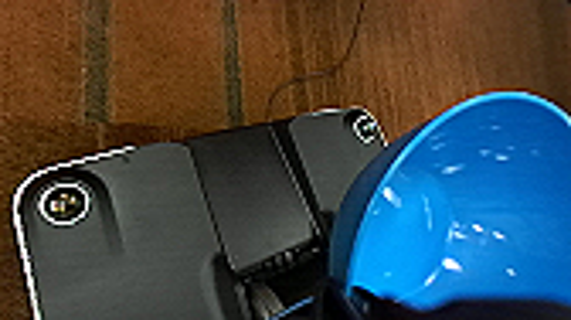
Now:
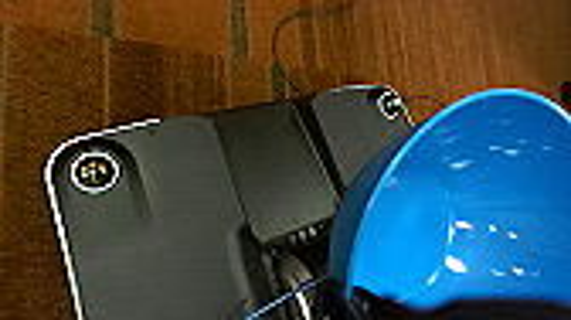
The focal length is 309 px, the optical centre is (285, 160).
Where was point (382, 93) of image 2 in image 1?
[358, 117]
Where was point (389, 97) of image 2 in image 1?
[365, 120]
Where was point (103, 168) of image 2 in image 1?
[74, 199]
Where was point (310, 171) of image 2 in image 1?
[287, 194]
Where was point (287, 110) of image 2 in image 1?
[264, 132]
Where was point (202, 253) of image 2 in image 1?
[175, 284]
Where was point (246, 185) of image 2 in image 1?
[222, 211]
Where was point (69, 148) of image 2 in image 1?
[39, 178]
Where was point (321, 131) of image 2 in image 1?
[297, 153]
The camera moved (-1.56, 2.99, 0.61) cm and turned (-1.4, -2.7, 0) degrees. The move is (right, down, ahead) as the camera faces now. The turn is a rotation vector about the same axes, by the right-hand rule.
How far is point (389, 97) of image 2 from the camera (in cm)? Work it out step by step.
Match in image 1: (365, 120)
Lens distortion: small
Corrected for the turn = (365, 120) rotated by (1.4, 2.7, 0) degrees = (381, 112)
Parallax in y = 112 - 97 = 15 px
Pixels from centre = 112 - 160 = -48 px
Depth = (focal length * move down - pixels from centre * move ahead) / parallax = (309 * 2.99 - (-48) * 0.61) / 15 = (923.91 - (-29.28)) / 15 = 953.19 / 15 = 63.5 cm
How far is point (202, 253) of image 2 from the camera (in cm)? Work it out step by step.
Match in image 1: (175, 284)
Lens distortion: small
Corrected for the turn = (175, 284) rotated by (1.4, 2.7, 0) degrees = (192, 273)
Parallax in y = 273 - 253 = 20 px
Pixels from centre = 273 - 160 = 113 px
Depth = (focal length * move down - pixels from centre * move ahead) / parallax = (309 * 2.99 - 113 * 0.61) / 20 = (923.91 - 68.93) / 20 = 854.98 / 20 = 42.7 cm
